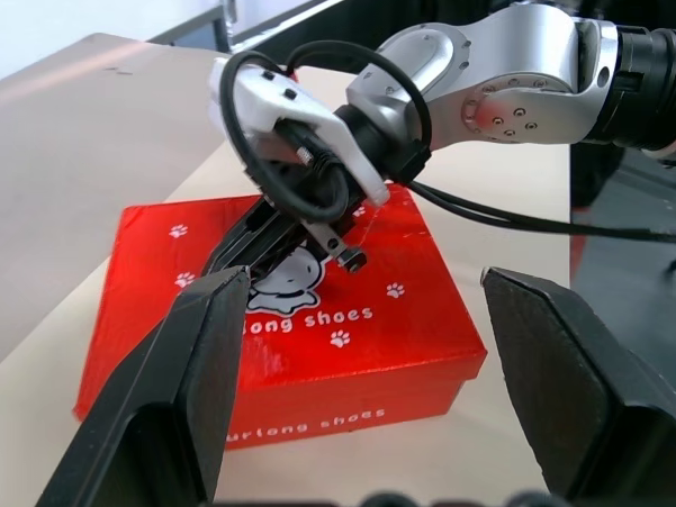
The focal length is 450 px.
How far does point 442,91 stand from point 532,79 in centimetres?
4.2

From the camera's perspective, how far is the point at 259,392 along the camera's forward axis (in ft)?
0.721

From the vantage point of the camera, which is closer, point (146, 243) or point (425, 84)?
point (425, 84)

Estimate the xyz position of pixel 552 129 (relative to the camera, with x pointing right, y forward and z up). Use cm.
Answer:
(11.2, 23.2, 6.5)

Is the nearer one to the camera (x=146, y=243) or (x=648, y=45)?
(x=648, y=45)

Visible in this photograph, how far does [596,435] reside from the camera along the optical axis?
0.064 metres

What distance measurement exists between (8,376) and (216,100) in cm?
25.3

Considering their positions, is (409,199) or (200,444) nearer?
(200,444)

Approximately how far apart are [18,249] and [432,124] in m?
0.367

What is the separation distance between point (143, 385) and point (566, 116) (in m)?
0.233

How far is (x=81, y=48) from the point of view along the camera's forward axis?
0.697 metres

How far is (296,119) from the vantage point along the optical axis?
18.4cm

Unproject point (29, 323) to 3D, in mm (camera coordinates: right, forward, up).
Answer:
(-234, 326, -53)

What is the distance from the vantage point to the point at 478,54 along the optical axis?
0.222 m

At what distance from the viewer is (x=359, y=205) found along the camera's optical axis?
0.236 metres

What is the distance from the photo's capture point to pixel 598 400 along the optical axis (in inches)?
2.47

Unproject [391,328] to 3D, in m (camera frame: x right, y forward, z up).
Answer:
(0.029, 0.240, -0.041)

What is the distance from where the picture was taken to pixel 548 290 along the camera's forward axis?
0.081 m

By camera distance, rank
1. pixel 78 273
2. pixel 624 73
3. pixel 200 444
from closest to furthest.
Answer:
pixel 200 444, pixel 624 73, pixel 78 273

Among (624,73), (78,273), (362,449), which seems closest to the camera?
(624,73)

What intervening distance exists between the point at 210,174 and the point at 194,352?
0.419 metres

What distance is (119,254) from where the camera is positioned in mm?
271

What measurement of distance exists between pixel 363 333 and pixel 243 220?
90mm
